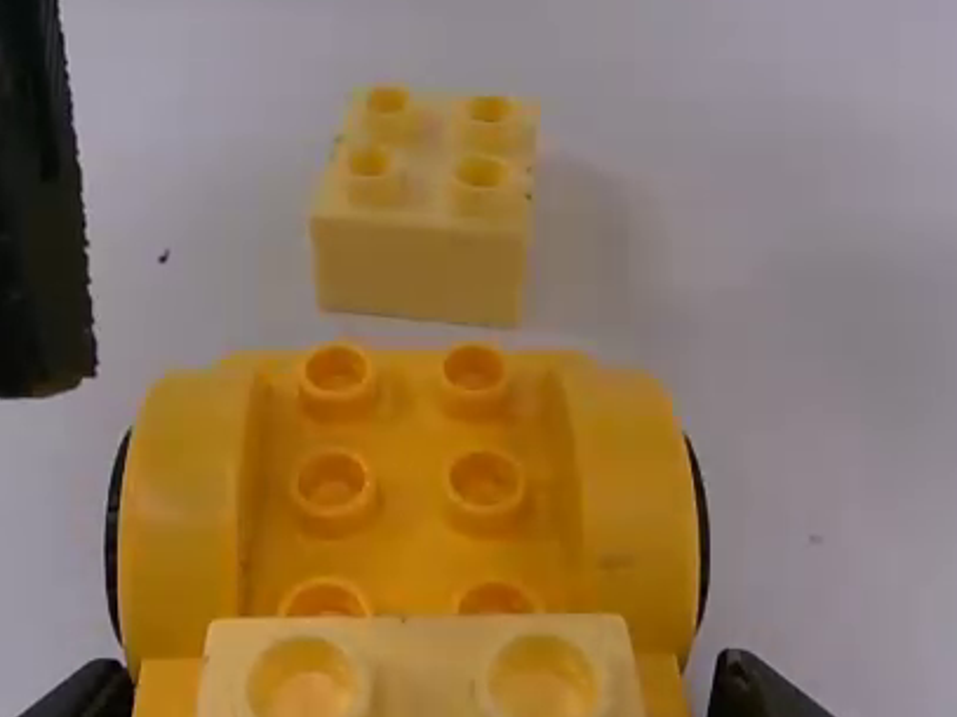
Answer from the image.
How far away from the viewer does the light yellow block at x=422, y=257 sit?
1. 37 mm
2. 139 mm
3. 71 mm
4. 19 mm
2
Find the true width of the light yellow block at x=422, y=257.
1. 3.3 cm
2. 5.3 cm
1
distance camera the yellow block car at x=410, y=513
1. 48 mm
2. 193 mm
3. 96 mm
3
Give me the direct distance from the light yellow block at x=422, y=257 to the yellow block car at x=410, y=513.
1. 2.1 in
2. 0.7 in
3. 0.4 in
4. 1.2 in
1
